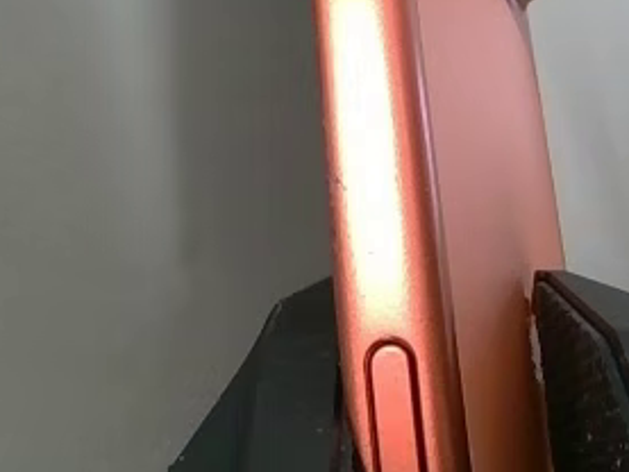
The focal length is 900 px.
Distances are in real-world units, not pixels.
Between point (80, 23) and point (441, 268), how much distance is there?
65 mm

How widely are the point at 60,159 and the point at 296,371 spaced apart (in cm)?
4.7

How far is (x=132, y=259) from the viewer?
108 millimetres

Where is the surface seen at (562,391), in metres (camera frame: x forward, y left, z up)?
(0.086, -0.024, -0.015)

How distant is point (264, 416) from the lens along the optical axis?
0.226 ft

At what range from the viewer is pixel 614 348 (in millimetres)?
75

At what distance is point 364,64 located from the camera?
0.242 feet

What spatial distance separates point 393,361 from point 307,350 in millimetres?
12

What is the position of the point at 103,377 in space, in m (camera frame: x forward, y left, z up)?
(0.101, 0.023, -0.016)

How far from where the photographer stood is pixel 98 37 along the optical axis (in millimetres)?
113

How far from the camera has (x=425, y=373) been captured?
66 mm

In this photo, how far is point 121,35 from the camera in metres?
0.115

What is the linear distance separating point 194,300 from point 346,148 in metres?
0.045

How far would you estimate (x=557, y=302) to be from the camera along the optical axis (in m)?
0.088

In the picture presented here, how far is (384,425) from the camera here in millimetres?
66

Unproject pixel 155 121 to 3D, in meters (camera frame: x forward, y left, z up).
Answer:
(0.115, 0.020, 0.015)
